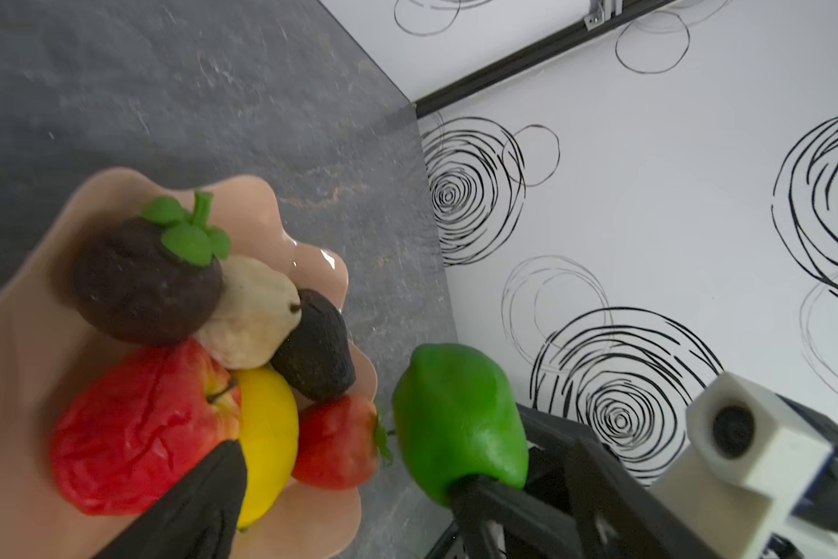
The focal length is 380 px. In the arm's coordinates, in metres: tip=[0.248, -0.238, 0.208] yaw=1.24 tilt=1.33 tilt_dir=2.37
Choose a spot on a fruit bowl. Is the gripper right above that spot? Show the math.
Fruit bowl: at (5, 307)
Going straight down, the gripper lands at: (75, 488)
Gap right in the picture ≈ -0.051 m
Gap up in the picture ≈ 0.053 m
Picture right, in the arm's axes = (cos(yaw), sin(yaw)) = (cos(1.24), sin(1.24)) = (0.325, 0.946)
Picture up, in the arm's axes = (-sin(yaw), cos(yaw)) = (-0.946, 0.325)
Move = gap right × picture right + gap up × picture up = -0.051 × (0.325, 0.946) + 0.053 × (-0.946, 0.325) = (-0.067, -0.031) m
Goal = tip + move = (0.248, -0.238) + (-0.067, -0.031) = (0.181, -0.269) m
Distance to move = √((-0.067)² + (-0.031)²) = 0.074 m
Lined up (within 0.02 m)? 0.074 ≥ 0.02, so no
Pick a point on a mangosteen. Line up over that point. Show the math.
Mangosteen: at (146, 289)
Going straight down, the gripper lands at: (75, 488)
Gap right in the picture ≈ -0.021 m, after correcting for the viewing angle (in raw pixels, the point is right of the landing spot)
Gap up in the picture ≈ 0.066 m
Picture right, in the arm's axes = (cos(yaw), sin(yaw)) = (cos(1.24), sin(1.24)) = (0.325, 0.946)
Picture up, in the arm's axes = (-sin(yaw), cos(yaw)) = (-0.946, 0.325)
Move = gap right × picture right + gap up × picture up = -0.021 × (0.325, 0.946) + 0.066 × (-0.946, 0.325) = (-0.069, 0.002) m
Goal = tip + move = (0.248, -0.238) + (-0.069, 0.002) = (0.179, -0.236) m
Distance to move = √((-0.069)² + 0.002²) = 0.069 m
Lined up before the move (within 0.02 m)? 0.069 ≥ 0.02, so no
